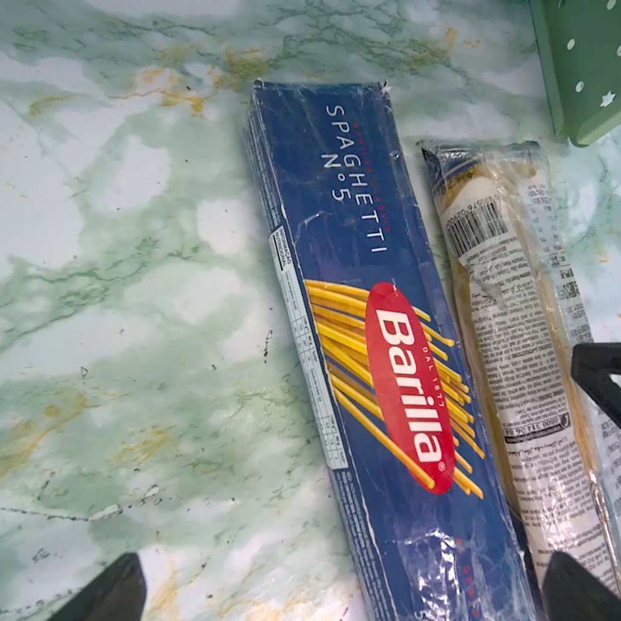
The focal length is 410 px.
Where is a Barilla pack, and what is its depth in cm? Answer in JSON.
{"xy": [399, 422], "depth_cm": 16.7}
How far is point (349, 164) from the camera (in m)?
0.184
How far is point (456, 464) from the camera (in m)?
0.175
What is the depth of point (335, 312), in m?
0.171
